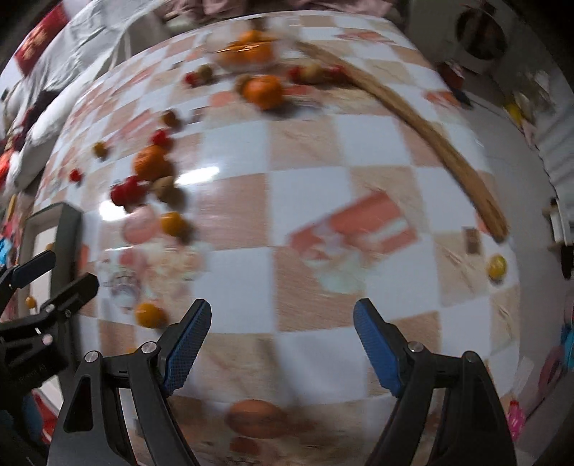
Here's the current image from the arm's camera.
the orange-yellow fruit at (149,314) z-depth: 14.8 cm
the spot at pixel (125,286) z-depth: 17.2 cm
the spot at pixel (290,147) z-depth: 18.3 cm
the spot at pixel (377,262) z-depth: 15.5 cm
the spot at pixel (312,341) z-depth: 14.8 cm
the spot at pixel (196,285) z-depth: 16.5 cm
